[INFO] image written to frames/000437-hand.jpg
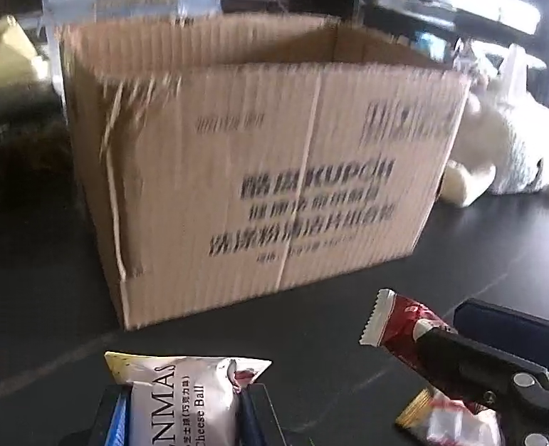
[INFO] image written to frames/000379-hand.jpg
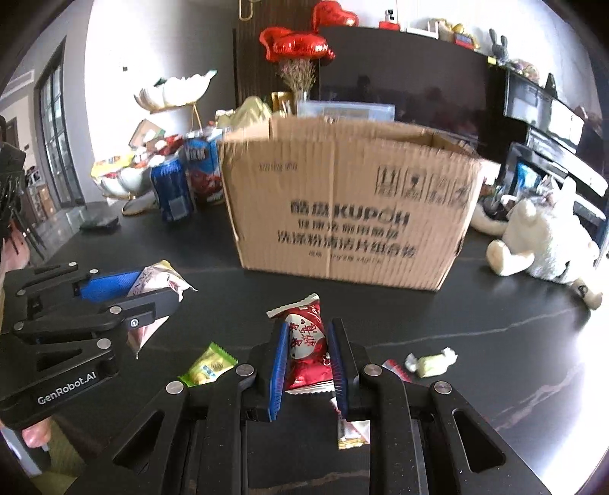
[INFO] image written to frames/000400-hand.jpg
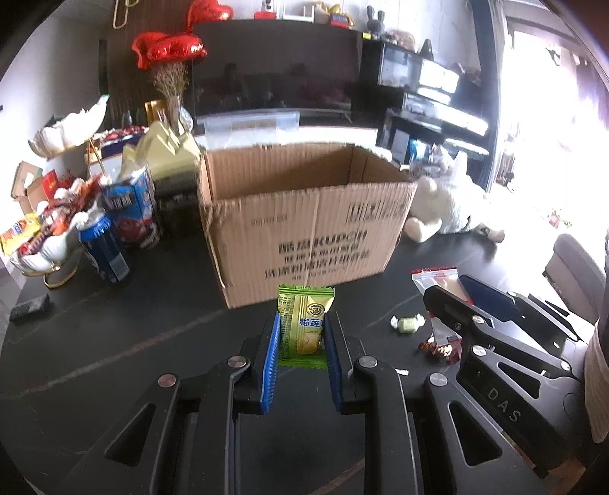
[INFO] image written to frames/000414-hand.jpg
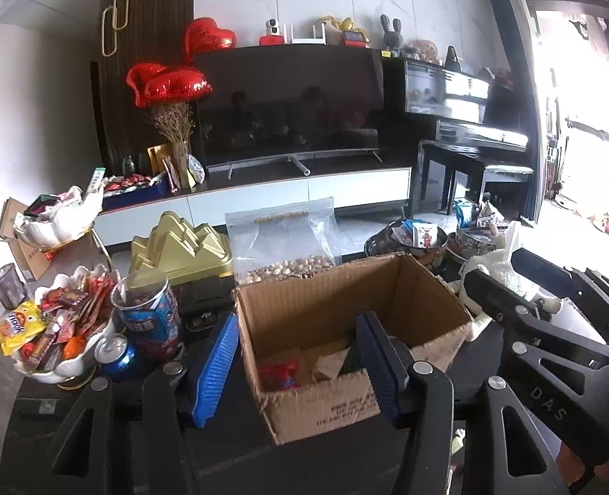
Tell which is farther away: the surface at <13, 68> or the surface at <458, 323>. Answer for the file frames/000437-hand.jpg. The surface at <13, 68>.
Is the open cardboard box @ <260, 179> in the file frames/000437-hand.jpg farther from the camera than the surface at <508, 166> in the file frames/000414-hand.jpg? Nope.
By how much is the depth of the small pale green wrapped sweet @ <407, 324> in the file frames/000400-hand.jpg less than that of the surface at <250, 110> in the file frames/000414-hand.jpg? 111.7 cm.
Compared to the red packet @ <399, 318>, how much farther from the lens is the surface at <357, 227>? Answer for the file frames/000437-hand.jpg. 11.2 cm.
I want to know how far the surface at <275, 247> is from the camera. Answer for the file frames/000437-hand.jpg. 25.9 cm.
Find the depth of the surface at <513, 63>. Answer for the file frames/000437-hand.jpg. 47.5 cm.
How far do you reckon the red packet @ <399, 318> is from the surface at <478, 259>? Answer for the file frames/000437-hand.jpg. 22.6 cm.
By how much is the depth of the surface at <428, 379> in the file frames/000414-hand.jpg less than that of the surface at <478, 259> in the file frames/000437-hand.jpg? 28.5 cm.
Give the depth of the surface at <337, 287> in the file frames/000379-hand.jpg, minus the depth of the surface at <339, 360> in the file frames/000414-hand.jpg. -11.1 cm.
